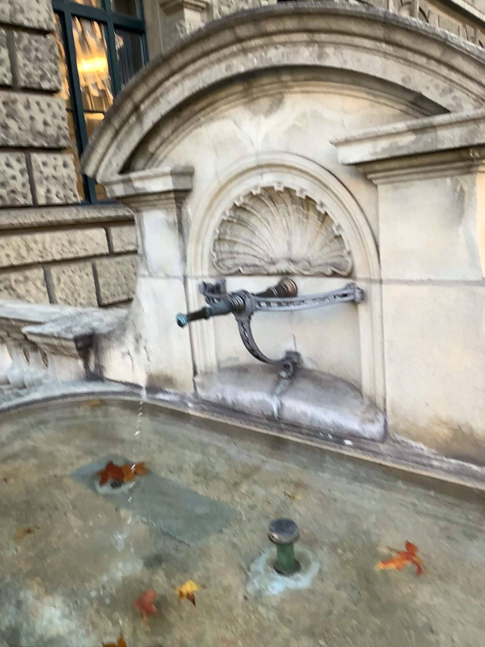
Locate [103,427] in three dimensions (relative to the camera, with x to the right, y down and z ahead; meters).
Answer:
(-0.75, 0.60, 2.92)

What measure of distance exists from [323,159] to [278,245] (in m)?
0.43

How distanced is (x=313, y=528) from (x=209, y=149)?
4.62 feet

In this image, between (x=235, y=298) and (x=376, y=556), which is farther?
(x=235, y=298)

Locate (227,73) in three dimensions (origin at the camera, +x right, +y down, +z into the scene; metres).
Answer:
(-0.05, -0.82, 1.82)

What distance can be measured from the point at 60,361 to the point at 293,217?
5.39 ft

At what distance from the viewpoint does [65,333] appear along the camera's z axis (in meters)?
2.88

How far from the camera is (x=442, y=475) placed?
5.52 feet

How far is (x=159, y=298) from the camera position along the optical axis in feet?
7.95

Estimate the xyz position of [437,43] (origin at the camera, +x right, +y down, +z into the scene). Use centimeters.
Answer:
(48, -67, 131)

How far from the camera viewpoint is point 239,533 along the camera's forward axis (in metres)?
2.24

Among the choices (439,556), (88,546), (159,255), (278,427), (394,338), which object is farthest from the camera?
(159,255)

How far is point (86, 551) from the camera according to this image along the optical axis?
1.47 meters

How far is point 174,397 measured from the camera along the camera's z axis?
2.48 m

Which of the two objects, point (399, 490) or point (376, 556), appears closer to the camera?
point (376, 556)

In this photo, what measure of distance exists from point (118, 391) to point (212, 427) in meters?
0.59

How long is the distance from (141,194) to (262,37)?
2.83 feet

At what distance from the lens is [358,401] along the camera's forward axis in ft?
6.21

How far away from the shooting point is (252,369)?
7.27 ft

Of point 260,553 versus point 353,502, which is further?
point 353,502

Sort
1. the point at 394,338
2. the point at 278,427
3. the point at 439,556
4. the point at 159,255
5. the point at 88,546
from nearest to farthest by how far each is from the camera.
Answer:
the point at 439,556
the point at 88,546
the point at 394,338
the point at 278,427
the point at 159,255

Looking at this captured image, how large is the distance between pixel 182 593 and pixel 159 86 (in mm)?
1664

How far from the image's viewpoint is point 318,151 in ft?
5.85
